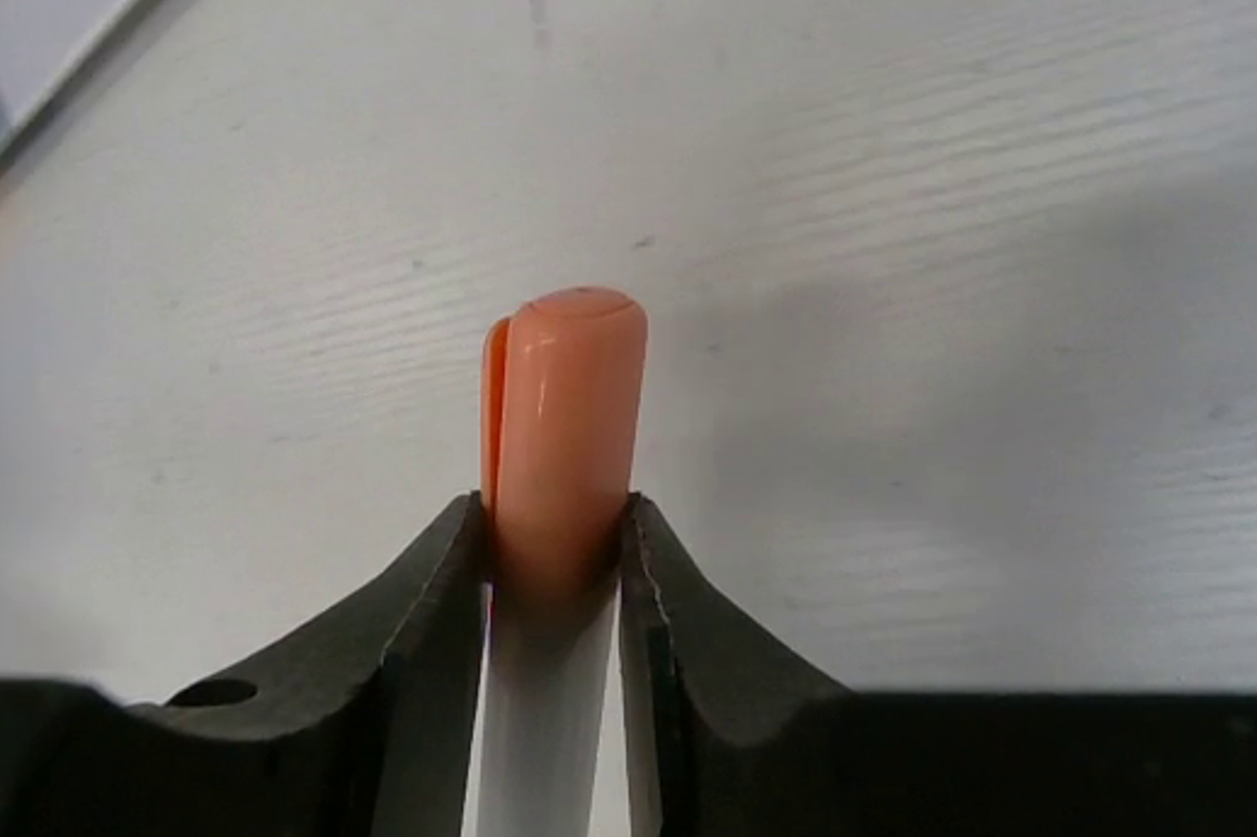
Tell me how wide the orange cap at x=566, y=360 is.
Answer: 2.0 centimeters
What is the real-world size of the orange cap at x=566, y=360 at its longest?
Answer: 4.5 centimeters
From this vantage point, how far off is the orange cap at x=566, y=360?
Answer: 11.9 centimeters
